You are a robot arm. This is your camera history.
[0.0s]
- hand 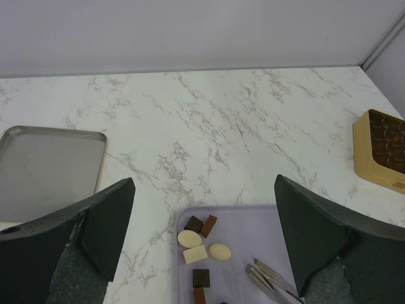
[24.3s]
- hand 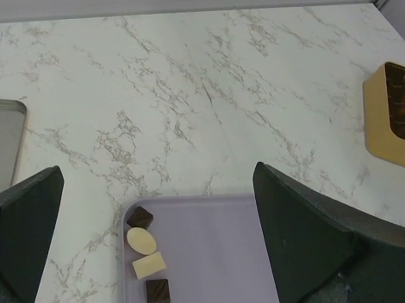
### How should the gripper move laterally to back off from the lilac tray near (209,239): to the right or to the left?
left

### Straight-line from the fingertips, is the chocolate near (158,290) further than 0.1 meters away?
yes

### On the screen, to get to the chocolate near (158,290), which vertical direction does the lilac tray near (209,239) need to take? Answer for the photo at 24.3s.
down

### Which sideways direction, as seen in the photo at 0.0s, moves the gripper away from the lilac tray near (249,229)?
left

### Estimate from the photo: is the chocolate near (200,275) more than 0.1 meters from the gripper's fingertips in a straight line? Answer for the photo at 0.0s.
yes

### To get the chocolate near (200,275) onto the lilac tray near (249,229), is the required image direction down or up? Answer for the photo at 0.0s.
up

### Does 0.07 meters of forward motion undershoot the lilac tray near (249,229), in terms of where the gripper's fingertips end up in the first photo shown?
yes

